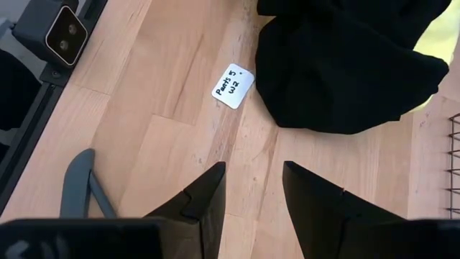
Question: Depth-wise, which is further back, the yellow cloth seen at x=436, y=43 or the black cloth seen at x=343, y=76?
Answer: yellow cloth

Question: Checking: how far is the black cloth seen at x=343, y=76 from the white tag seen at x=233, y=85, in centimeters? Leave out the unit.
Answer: 11.7

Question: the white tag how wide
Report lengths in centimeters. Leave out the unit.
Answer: 3.4

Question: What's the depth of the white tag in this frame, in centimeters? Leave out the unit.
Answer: 27.3

